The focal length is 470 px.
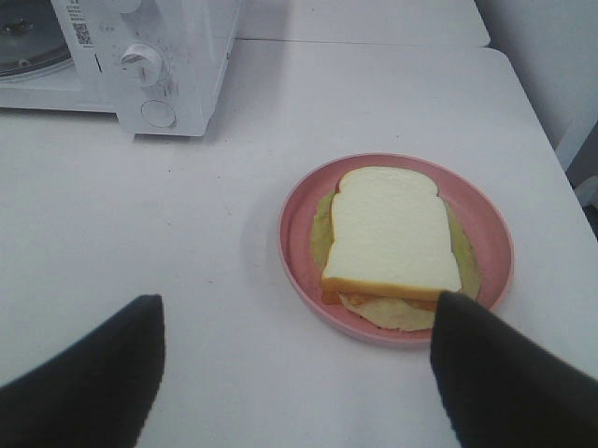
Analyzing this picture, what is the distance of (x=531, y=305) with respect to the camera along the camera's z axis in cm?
40.7

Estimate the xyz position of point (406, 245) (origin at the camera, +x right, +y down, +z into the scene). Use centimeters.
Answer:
(8.9, 3.2, 38.6)

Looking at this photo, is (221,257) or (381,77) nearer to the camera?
(221,257)

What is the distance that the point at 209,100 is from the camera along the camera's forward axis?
53.3 centimetres

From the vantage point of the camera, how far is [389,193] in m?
0.42

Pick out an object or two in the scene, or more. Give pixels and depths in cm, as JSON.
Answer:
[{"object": "sandwich", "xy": [391, 234], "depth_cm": 39.3}]

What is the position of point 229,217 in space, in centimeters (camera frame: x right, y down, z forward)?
(-7.0, 1.2, 46.8)

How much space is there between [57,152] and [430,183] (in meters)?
0.41

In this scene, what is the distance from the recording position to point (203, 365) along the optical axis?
367 millimetres

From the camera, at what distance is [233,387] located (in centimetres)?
35.6

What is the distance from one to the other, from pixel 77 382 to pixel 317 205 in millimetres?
391

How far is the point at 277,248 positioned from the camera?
0.44m

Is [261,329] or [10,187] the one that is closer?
[261,329]

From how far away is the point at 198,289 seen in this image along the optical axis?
1.353 feet

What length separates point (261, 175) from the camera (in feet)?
1.67

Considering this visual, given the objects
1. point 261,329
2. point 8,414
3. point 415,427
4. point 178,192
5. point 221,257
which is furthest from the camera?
point 178,192

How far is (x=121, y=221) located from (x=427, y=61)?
47.0cm

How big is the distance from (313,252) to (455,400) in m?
0.31
